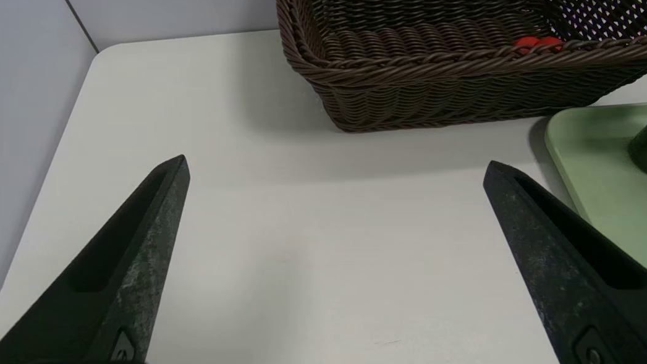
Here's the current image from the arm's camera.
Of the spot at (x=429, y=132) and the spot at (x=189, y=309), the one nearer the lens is the spot at (x=189, y=309).
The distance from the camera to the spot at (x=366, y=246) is 293 mm.
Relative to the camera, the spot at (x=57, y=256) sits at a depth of 296 mm.
